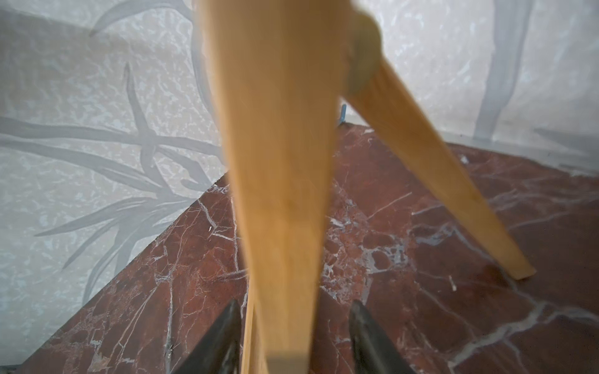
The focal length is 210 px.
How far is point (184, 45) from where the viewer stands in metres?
0.379

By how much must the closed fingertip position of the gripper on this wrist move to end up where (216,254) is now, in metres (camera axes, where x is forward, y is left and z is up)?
(0.215, 0.112, -0.040)

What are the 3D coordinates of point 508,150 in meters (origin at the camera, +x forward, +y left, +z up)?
(0.239, -0.246, 0.041)

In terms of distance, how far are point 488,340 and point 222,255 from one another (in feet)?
0.943

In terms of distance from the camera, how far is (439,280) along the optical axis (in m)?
0.185

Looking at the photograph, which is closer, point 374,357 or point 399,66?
point 374,357

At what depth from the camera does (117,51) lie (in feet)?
1.087

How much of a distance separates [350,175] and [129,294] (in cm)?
38.2

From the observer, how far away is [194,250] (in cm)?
33.5

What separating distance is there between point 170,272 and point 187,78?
0.325m

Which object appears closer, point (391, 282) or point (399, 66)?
point (391, 282)

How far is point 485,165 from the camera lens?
0.232m

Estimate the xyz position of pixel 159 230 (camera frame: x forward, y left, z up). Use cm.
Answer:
(45.9, 29.1, -8.5)

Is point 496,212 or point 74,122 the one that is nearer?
point 496,212

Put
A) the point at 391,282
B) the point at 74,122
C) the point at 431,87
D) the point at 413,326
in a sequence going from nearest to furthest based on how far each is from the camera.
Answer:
1. the point at 413,326
2. the point at 391,282
3. the point at 431,87
4. the point at 74,122

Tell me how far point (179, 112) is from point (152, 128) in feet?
0.187

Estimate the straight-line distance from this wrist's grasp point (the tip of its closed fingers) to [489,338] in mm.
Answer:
163

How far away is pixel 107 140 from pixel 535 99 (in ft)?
1.922

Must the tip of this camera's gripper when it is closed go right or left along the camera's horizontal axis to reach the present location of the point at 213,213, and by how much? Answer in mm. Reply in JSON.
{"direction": "left", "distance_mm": 141}

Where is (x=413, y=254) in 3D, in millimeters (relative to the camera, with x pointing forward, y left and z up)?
(206, -119, -60)

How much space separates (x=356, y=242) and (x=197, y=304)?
0.213 metres

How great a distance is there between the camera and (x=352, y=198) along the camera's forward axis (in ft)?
0.904

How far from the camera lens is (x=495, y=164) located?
229mm

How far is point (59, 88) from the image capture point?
0.308m

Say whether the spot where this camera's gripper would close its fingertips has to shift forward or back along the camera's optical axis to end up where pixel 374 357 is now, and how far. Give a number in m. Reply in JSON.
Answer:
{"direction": "back", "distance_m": 0.029}

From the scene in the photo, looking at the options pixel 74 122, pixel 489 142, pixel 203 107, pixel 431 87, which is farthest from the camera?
pixel 203 107

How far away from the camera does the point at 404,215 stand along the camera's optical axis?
23.4cm
